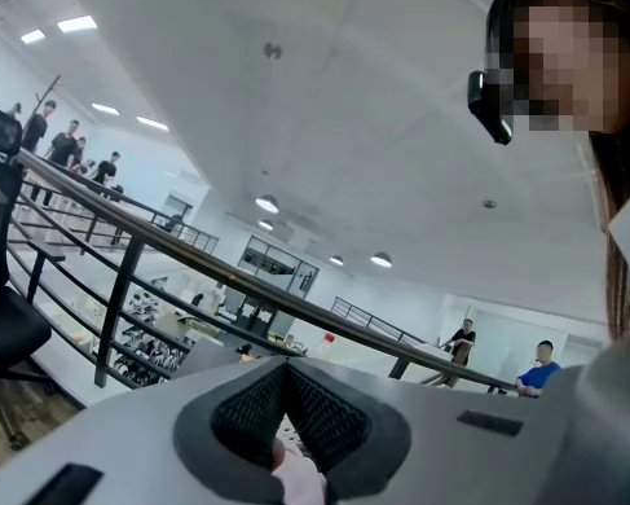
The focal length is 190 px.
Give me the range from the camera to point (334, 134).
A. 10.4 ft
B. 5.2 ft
A
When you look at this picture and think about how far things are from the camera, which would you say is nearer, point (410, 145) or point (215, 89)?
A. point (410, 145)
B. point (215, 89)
B
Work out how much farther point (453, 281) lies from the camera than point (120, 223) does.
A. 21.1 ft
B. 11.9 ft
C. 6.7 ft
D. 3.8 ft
B
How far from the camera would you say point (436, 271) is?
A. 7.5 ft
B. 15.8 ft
B
